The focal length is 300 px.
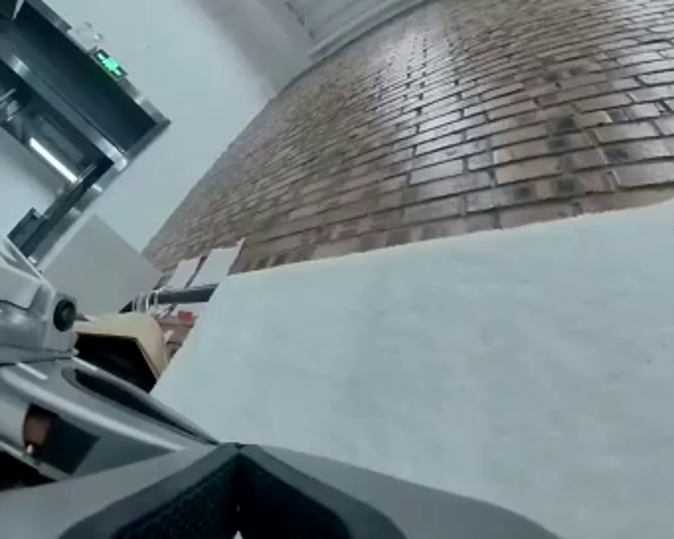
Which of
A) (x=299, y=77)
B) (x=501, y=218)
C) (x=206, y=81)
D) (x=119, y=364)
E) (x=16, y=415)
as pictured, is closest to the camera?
(x=16, y=415)

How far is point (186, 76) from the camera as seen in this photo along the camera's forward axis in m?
2.19

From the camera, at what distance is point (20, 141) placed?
2380mm

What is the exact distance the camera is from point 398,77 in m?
1.17

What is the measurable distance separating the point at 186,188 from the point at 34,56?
5.237ft

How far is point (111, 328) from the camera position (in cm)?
35.4

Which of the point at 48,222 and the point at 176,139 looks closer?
the point at 48,222

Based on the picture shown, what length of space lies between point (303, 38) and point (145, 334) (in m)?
4.26

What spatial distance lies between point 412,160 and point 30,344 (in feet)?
2.43

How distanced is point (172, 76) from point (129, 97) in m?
0.51

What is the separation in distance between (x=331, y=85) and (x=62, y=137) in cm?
193.3

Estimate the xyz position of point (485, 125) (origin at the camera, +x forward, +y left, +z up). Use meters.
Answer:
(0.640, -0.334, 0.312)

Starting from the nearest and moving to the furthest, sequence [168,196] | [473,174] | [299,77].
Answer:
[473,174]
[168,196]
[299,77]

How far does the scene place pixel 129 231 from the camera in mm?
1725

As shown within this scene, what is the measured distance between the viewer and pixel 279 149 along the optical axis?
1.40 m

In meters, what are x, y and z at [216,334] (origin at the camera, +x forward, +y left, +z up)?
(0.260, 0.111, -0.061)

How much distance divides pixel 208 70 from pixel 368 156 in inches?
98.44

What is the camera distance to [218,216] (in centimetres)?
124.0

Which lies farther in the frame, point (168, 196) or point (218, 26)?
point (218, 26)

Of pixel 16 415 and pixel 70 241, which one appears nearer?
pixel 16 415

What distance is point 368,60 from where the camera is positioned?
172.2 cm

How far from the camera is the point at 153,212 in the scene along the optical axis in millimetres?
1879

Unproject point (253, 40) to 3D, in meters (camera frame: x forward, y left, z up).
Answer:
(2.811, 0.735, 2.528)
